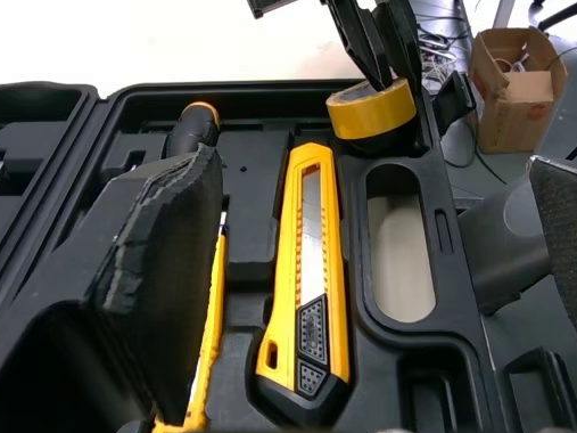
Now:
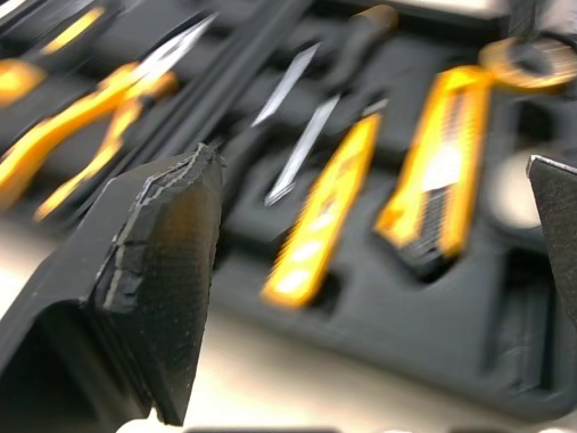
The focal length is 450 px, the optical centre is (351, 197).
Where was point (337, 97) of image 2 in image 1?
hidden
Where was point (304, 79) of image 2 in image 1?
hidden
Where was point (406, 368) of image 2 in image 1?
out of view
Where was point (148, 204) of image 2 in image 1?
on the gripper
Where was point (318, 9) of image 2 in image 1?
[131, 120]
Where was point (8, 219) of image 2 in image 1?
out of view
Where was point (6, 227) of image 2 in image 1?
out of view
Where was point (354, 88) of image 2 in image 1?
hidden
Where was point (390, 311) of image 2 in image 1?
out of view
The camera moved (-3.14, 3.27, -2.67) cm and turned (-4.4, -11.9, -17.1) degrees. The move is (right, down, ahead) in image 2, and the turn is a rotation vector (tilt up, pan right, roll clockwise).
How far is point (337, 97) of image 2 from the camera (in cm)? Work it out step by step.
Same point in image 1: hidden, so can't triangulate
Estimated depth ≈ 25.2 cm
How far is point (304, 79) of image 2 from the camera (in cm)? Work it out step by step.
Same point in image 1: hidden, so can't triangulate
Estimated depth ≈ 25.8 cm
